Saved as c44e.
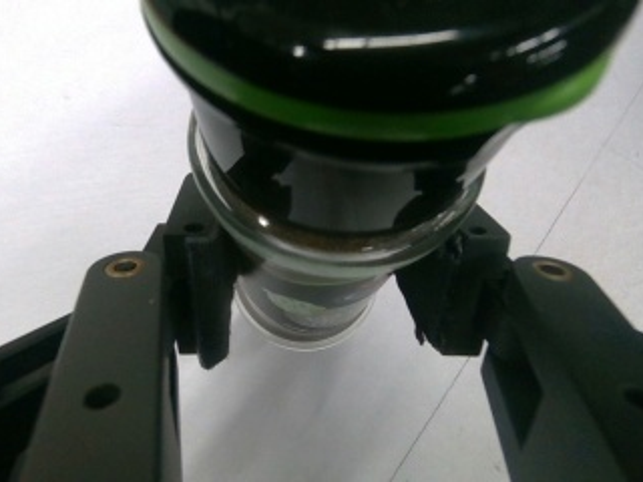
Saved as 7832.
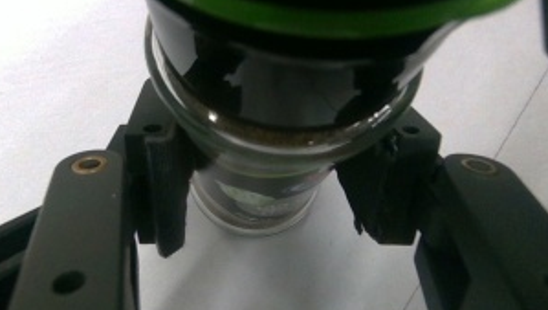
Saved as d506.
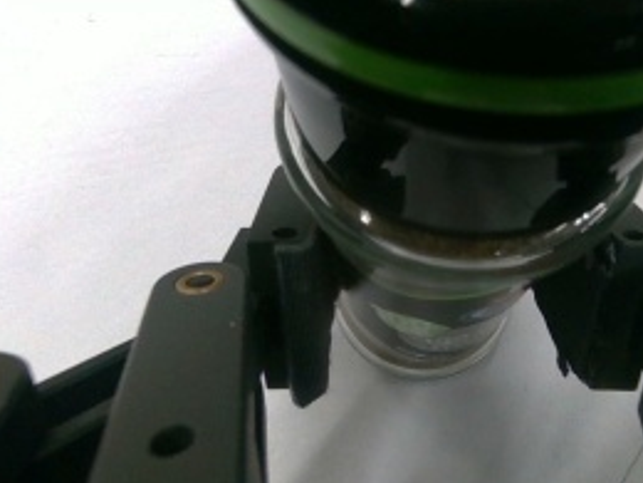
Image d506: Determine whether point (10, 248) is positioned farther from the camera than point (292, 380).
Yes
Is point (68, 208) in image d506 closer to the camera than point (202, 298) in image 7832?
No
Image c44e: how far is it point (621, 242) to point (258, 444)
16.8 centimeters
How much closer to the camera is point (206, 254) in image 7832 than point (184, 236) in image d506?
2.2 centimeters
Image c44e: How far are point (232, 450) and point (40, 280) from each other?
9.0 centimeters
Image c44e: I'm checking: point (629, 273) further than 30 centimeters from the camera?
No
